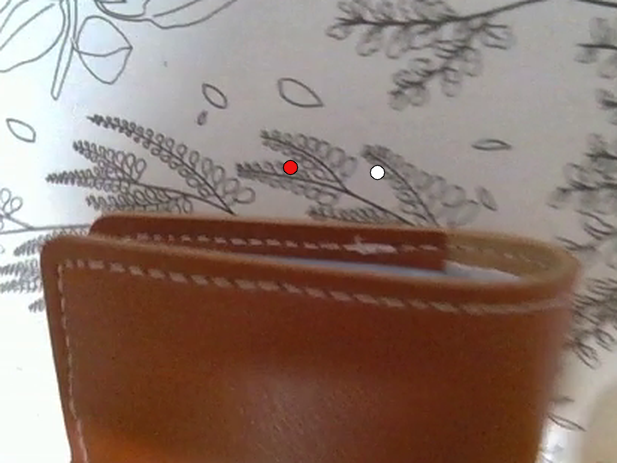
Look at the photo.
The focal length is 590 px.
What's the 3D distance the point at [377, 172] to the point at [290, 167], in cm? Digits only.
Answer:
1.4
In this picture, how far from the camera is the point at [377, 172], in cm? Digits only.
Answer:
9.0
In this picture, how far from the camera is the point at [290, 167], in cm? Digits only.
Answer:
9.2
